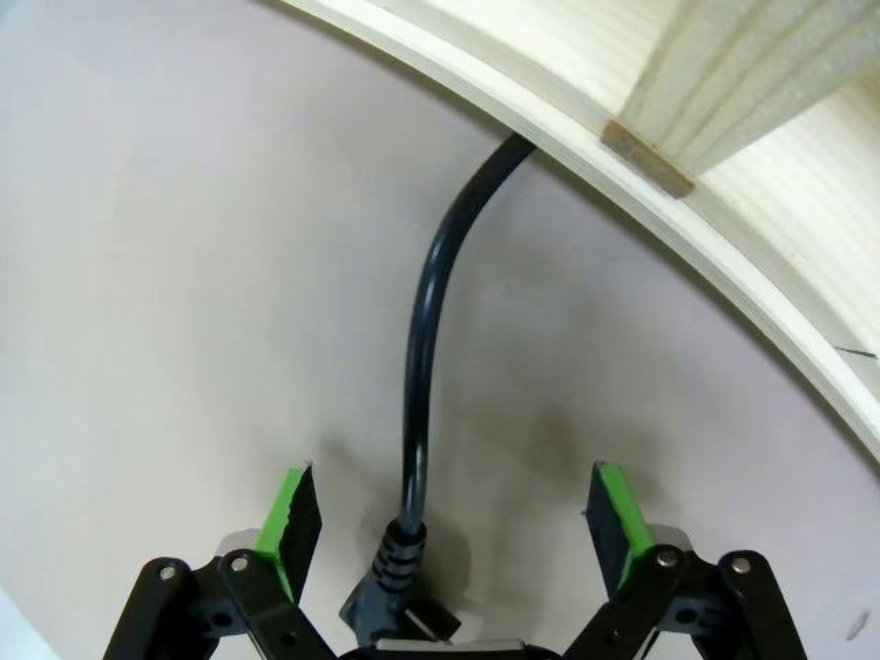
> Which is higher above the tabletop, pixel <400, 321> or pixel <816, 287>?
Pixel <816, 287> is higher.
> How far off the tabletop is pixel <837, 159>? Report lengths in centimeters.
It's 6.8 cm up.
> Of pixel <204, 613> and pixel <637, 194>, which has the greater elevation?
Pixel <204, 613> is higher.
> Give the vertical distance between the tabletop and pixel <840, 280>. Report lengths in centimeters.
Its height is 6.8 cm.
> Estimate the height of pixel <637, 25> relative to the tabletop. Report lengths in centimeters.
It's 6.6 cm up.
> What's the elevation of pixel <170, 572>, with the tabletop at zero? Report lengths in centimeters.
Its height is 8.6 cm.
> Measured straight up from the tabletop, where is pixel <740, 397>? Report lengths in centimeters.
Its height is 0.0 cm.
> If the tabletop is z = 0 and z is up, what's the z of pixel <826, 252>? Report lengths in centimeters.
Its height is 6.8 cm.
